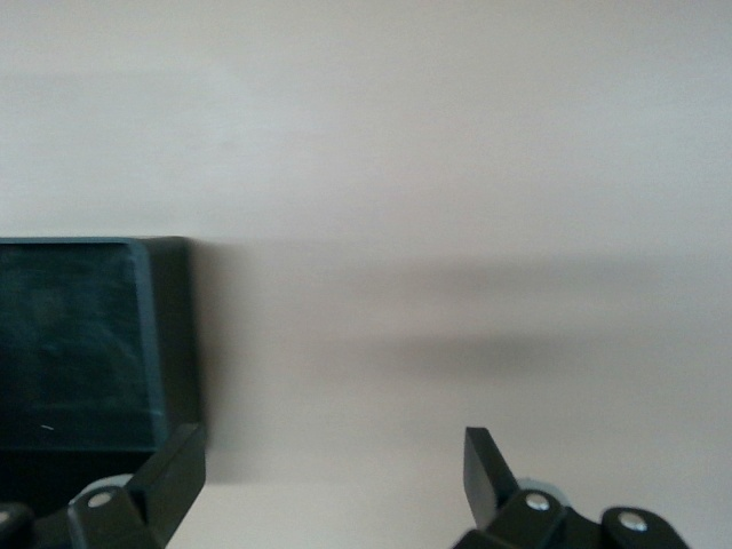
Q: lateral offset of the box at (172, 332) from the end effector's fingertips. left: 15.9 centimetres
Project the fingertip-to-box at (172, 332) vector onto the approach axis: how long is it? 22.2 centimetres
